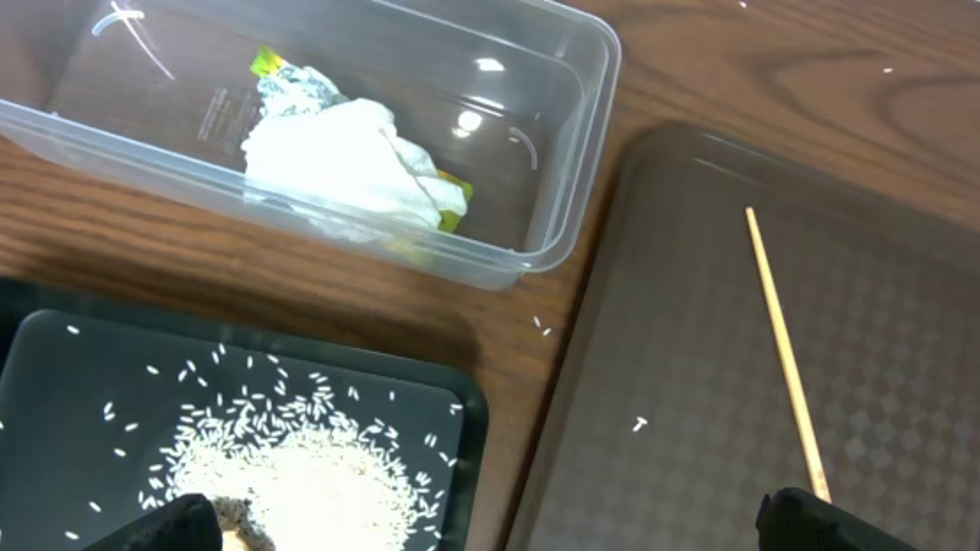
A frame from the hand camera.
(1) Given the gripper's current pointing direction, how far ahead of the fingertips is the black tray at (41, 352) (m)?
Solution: 0.199m
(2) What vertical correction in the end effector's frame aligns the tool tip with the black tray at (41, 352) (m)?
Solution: down: 0.081m
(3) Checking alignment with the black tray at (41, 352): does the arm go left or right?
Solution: left
